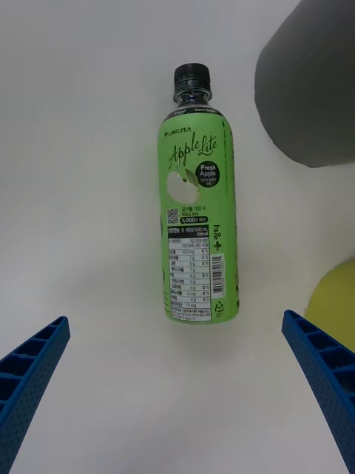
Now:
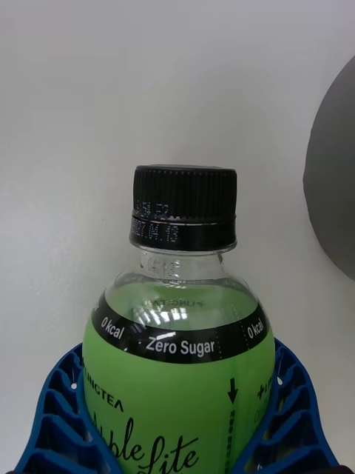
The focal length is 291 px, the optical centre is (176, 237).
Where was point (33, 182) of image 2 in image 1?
[120, 91]
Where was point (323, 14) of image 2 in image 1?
[252, 19]
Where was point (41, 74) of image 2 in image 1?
[123, 38]
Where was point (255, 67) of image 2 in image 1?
[224, 41]
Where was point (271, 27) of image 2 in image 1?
[229, 23]
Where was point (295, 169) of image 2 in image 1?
[250, 93]
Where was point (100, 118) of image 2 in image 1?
[152, 61]
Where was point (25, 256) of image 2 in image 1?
[116, 131]
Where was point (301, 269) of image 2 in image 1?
[260, 150]
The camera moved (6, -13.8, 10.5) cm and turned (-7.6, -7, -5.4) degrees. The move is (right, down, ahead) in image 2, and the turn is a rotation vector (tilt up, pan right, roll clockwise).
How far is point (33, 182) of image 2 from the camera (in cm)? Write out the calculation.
Same point in image 1: (120, 91)
Lens distortion: small
Without the rotation = (120, 91) rotated by (7.6, 7, 5.4) degrees = (170, 38)
Parallax in y = 38 - 182 = -144 px
Pixels from centre = 38 - 237 = -199 px
Depth = (focal length × move down - pixels from centre × move ahead) / parallax = (291 × (-13.8) - (-199) × 10.5) / (-144) = (-4015.8 - (-2089.5)) / (-144) = -1926.3 / (-144) = 13.4 cm
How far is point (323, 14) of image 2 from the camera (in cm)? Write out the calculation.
Same point in image 1: (252, 19)
Lens distortion: too large to triangulate
Estimated depth ≈ 14.5 cm
